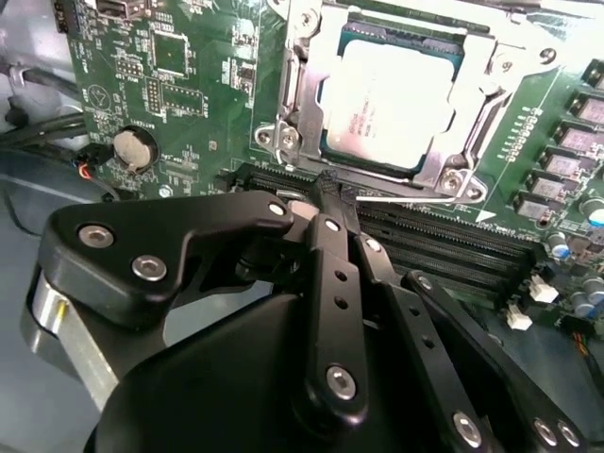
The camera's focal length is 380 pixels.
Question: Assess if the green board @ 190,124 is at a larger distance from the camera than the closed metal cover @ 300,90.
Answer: yes

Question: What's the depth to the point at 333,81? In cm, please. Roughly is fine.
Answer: 14 centimetres

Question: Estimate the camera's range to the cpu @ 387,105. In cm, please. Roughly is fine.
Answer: 14 centimetres

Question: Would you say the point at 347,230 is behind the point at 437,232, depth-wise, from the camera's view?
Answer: no

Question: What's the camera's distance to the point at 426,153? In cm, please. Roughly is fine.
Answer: 15 centimetres

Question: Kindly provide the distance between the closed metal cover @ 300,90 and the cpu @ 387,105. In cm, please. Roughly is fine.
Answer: 3 centimetres

